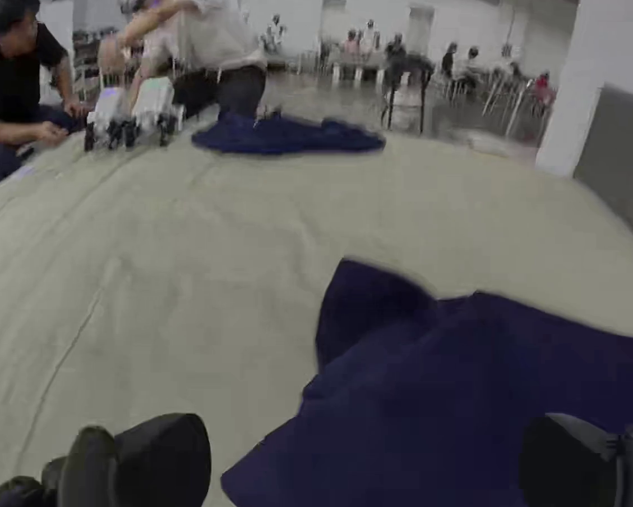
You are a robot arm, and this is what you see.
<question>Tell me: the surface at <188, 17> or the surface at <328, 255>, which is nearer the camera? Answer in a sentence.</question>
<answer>Comparing the surface at <188, 17> and the surface at <328, 255>, the smaller distance from the camera belongs to the surface at <328, 255>.</answer>
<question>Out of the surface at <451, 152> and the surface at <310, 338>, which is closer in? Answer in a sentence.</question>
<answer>Depth-wise, of the surface at <451, 152> and the surface at <310, 338>, the nearer is the surface at <310, 338>.</answer>
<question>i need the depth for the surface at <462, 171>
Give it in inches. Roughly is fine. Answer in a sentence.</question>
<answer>The surface at <462, 171> appears at a camera distance of 28 inches.</answer>
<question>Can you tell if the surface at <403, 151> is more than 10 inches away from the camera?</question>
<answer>Yes</answer>
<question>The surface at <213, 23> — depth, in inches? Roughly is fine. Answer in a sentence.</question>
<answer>In camera coordinates, the surface at <213, 23> has a depth of 37 inches.</answer>
